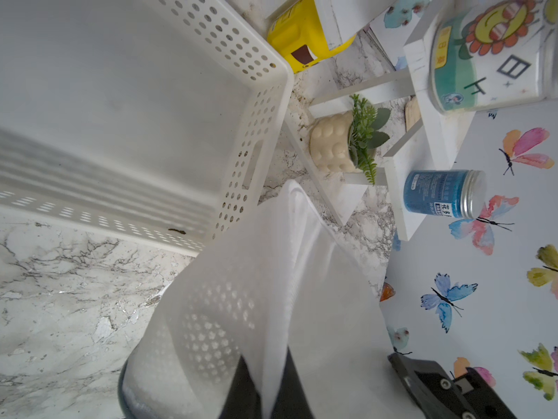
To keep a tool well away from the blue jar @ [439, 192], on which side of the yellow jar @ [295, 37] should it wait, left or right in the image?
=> left
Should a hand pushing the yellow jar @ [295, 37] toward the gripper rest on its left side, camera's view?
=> no
